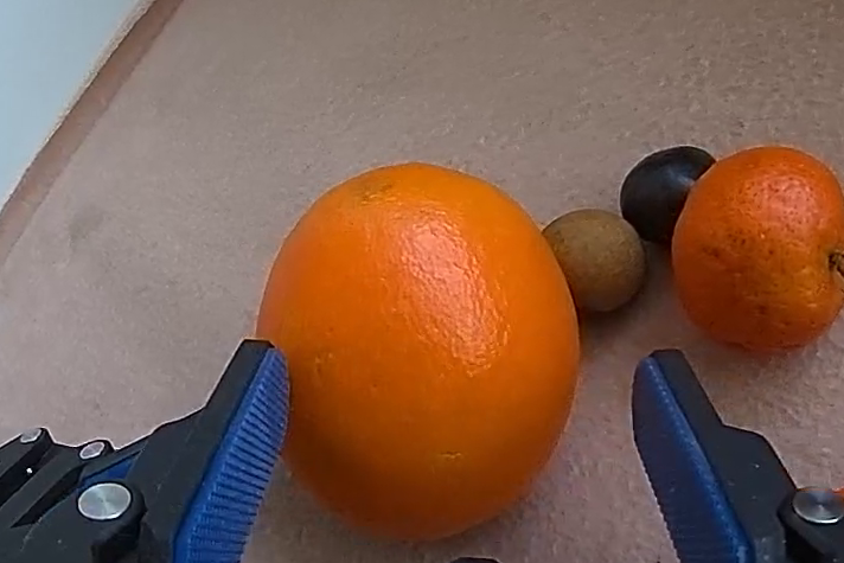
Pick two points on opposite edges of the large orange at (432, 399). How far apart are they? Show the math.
Actual size ~ 7.0 cm
Edge pixels: (385, 169), (460, 530)
Apparent size = sqrt((460 - 385)**2 + (530 - 169)**2) = 369 px
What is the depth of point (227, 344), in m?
0.202
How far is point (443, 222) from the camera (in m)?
0.128
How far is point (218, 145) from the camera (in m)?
0.252
